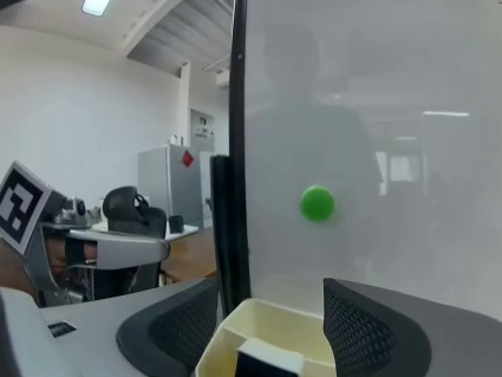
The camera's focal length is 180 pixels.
Question: narrower than 8.4 cm, the green magnet at (319, 205)? Return a boolean.
Answer: true

Question: Checking: how far is the green magnet at (319, 205) from my camera right now? (in centimeters) Roughly is fine.
Answer: approximately 17 cm

